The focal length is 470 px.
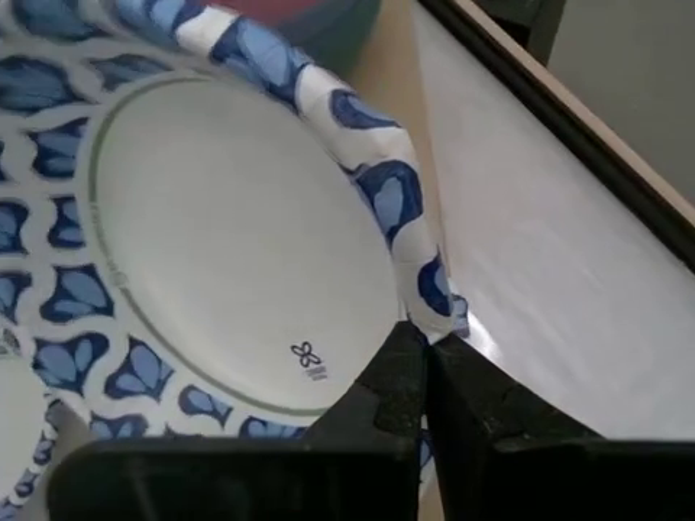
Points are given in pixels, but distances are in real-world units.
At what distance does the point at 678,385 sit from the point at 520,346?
0.448ft

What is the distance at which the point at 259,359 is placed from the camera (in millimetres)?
167

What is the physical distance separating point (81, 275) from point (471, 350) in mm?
145

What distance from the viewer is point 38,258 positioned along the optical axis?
6.56 inches

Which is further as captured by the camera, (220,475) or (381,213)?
(381,213)

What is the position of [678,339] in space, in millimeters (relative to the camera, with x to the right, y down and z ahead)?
(299, 71, 401)

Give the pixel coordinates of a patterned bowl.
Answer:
[223, 248]

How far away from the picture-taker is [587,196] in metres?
0.474

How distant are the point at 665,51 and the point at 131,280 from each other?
5.854 feet

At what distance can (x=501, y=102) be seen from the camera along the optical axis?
0.542 m

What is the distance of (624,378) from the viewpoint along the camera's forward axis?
0.397 meters

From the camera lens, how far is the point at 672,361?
0.395m

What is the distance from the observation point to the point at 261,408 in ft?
0.548

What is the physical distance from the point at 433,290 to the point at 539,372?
1.200 feet

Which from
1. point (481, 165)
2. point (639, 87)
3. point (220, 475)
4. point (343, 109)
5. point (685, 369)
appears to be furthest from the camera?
point (639, 87)

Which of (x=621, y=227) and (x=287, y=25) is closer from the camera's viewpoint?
(x=287, y=25)

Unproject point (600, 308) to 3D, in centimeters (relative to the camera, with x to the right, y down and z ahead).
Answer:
(23.8, 4.6, 42.5)

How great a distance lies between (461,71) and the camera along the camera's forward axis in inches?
22.53
